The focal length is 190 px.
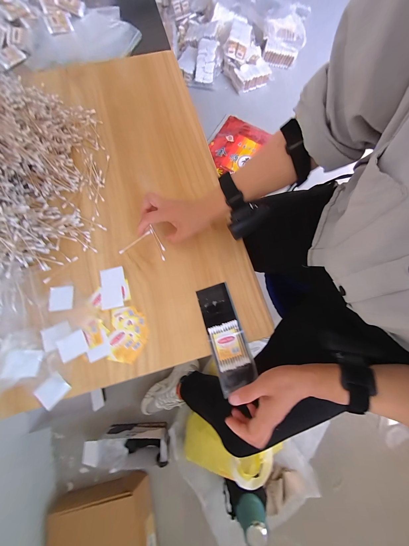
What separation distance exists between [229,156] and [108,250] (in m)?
0.991

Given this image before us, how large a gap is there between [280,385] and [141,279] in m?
0.281

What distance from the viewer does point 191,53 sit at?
122.1cm

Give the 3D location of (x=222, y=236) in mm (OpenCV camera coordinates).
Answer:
(33, -69, 361)

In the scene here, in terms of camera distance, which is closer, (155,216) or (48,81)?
(155,216)

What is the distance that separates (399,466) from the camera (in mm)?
1001

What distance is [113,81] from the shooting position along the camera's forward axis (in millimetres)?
527

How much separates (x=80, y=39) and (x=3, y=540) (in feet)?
6.620

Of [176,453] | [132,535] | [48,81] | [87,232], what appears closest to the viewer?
[87,232]

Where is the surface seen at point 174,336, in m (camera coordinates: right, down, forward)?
(-0.052, 0.110, 0.335)

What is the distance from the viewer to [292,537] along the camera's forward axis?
2.346ft

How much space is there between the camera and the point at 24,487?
1.004m

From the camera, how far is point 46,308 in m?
0.345

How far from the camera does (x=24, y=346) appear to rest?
12.46 inches

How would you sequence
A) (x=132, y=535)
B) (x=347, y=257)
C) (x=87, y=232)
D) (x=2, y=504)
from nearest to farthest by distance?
1. (x=347, y=257)
2. (x=87, y=232)
3. (x=132, y=535)
4. (x=2, y=504)

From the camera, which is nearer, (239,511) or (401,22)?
(401,22)

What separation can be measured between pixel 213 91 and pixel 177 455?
187.2cm

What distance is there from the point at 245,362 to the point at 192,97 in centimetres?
154.3

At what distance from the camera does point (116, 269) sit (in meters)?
0.369

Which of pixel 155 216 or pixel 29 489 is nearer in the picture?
pixel 155 216

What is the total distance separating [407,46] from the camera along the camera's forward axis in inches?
5.67

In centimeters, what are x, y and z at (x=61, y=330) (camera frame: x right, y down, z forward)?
(-24.7, 9.9, 33.3)

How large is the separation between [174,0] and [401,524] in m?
3.071
